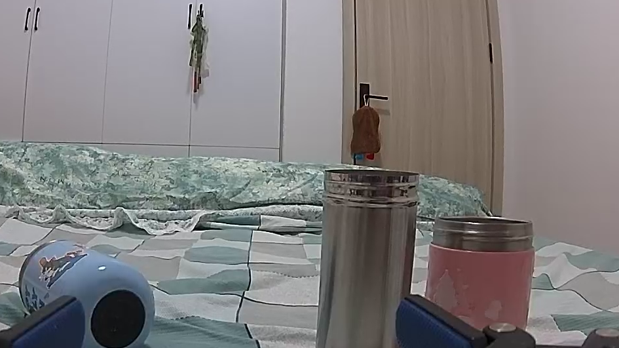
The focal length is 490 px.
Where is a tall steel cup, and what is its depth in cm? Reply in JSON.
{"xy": [369, 206], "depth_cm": 29.6}
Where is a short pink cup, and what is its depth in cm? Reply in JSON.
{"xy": [481, 260], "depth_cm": 30.5}
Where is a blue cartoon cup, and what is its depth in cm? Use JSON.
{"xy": [114, 295], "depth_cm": 33.7}
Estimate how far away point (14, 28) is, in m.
2.317
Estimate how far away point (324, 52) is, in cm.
237.9
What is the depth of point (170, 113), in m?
2.346
